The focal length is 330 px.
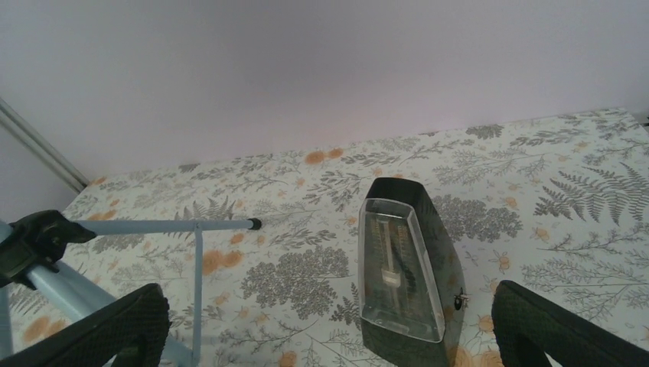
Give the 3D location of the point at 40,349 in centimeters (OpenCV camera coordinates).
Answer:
(-5.3, 3.0, 6.1)

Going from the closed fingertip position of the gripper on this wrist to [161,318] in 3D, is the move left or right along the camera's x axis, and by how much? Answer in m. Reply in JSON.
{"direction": "left", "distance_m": 0.049}

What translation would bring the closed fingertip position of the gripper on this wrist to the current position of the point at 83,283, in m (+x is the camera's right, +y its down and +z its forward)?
(-0.168, 0.032, 0.128)

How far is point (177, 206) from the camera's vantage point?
63.9cm

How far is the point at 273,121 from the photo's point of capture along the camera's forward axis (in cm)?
62.7

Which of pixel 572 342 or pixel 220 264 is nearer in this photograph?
pixel 572 342

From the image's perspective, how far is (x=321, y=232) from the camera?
491 mm

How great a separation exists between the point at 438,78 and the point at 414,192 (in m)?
0.358

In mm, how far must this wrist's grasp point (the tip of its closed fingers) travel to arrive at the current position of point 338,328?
312

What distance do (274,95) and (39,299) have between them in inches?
21.02

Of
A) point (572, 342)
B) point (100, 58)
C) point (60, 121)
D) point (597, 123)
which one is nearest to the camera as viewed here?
point (572, 342)

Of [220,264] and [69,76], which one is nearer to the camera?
[220,264]

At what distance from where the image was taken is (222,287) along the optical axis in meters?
0.467

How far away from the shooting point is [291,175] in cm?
61.1

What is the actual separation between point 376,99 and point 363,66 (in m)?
0.063

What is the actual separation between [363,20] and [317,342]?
438mm

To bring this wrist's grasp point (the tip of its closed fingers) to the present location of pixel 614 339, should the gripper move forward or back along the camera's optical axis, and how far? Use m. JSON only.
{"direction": "back", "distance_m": 0.034}

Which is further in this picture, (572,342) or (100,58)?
(100,58)

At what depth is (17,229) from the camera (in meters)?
0.209

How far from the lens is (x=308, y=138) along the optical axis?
2.103 feet

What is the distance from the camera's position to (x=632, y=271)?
13.21 inches

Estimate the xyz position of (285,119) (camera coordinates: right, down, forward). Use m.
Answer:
(-0.077, -0.126, 0.621)

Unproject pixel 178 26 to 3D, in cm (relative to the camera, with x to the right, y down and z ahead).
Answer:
(-23.7, -25.8, 52.5)

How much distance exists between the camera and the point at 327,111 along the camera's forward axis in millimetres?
592

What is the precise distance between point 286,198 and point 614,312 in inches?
17.32

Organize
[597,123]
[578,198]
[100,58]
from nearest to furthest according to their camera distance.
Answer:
[578,198]
[597,123]
[100,58]

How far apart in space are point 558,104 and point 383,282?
1.509 ft
